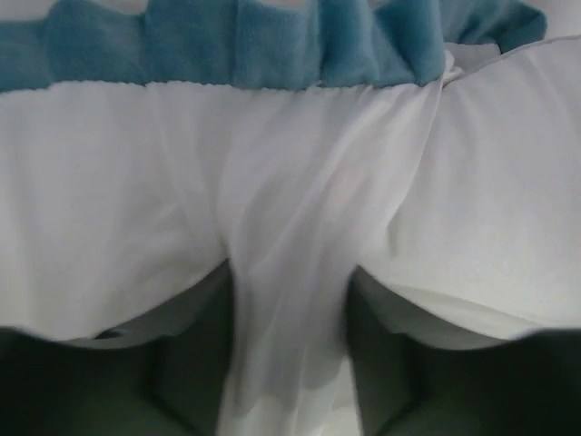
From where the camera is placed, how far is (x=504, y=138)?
15.2cm

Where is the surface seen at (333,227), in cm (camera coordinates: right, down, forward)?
(1.7, 0.2, 12.8)

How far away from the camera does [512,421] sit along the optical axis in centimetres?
3.8

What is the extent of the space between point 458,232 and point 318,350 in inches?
2.77

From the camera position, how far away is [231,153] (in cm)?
13.6

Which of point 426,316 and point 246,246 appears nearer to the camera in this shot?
point 426,316

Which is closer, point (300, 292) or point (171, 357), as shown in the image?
point (171, 357)

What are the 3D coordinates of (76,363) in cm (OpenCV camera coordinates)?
(-2.6, 1.8, 4.4)

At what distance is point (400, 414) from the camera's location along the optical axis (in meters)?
0.067

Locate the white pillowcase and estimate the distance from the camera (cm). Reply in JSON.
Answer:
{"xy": [290, 273], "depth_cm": 12.5}

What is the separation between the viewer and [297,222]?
0.128 m

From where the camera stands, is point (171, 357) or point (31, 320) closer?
point (171, 357)

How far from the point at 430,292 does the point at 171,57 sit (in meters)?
0.133

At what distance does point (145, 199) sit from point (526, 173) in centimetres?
15.7

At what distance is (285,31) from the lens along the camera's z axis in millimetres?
128

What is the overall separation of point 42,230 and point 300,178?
95mm

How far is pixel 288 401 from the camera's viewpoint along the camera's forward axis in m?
0.121

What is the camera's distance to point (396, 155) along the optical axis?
0.139 m

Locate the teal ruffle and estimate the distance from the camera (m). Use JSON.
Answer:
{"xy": [271, 45], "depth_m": 0.131}
